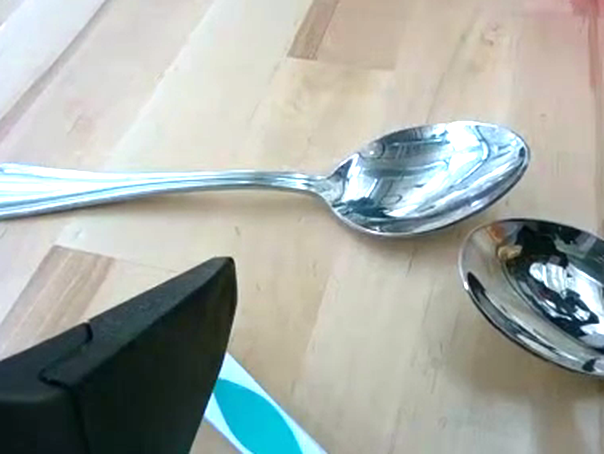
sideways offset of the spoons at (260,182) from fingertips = left by 2 inches
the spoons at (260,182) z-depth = 7 inches
